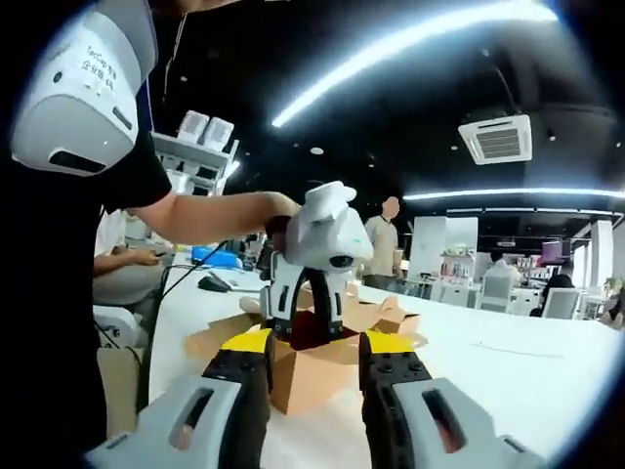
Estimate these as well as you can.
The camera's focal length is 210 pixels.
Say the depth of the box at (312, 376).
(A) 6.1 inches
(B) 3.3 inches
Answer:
(A) 6.1 inches
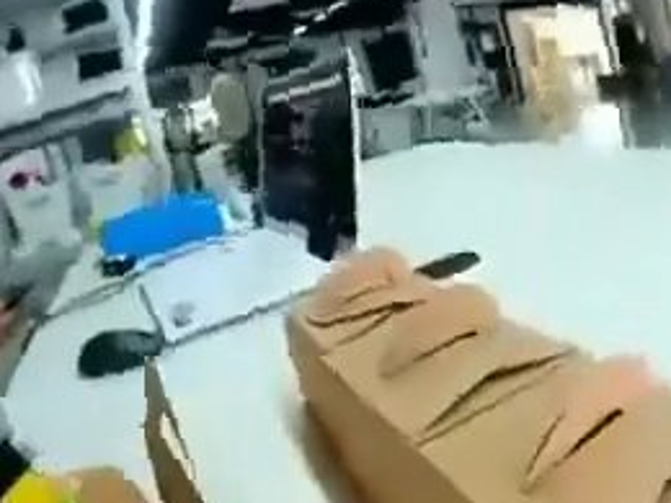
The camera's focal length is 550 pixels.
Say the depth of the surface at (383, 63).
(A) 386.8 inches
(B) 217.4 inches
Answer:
(B) 217.4 inches
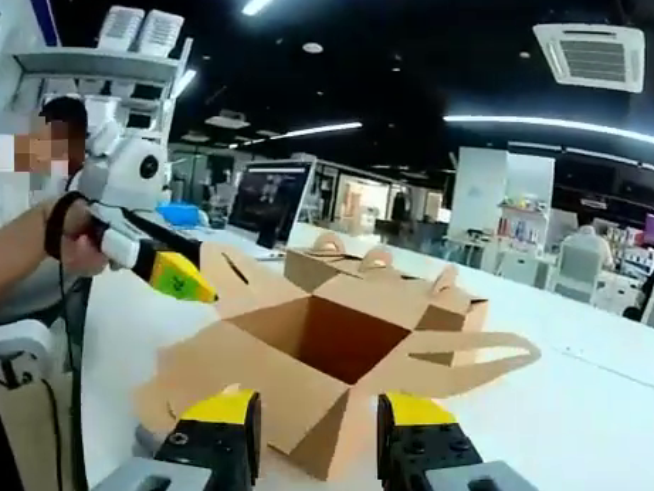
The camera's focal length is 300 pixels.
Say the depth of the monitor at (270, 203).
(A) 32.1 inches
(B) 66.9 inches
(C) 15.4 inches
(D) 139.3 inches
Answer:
(A) 32.1 inches
